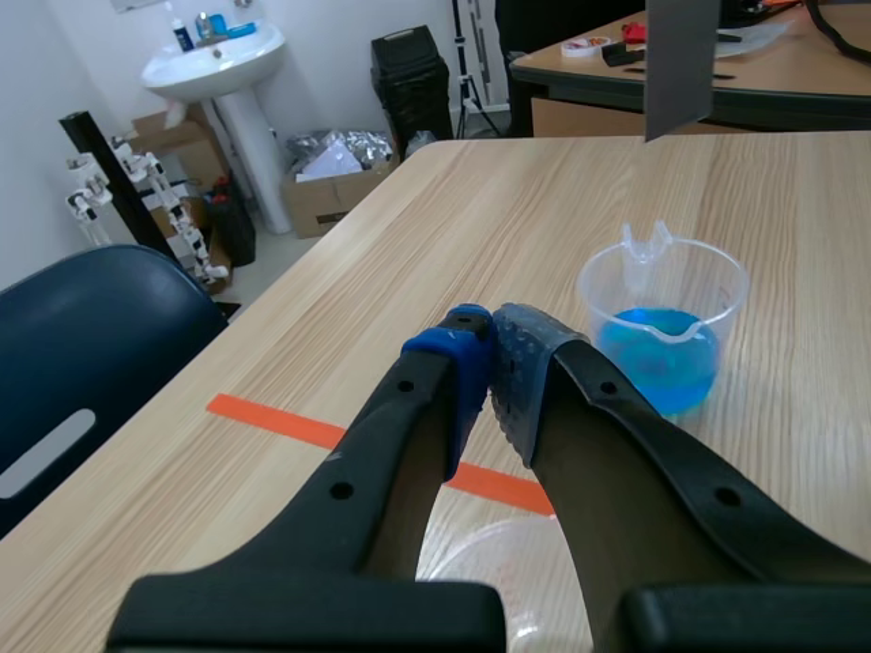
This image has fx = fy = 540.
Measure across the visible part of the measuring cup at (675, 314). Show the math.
Actual size: about 9.4 cm
Opposite edges: (609, 248), (720, 359)
Size in the image = sqrt((720 - 609)^2 + (359 - 248)^2) = 157 px
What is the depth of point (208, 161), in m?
2.24
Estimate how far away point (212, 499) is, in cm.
36.3
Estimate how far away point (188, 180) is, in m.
2.23
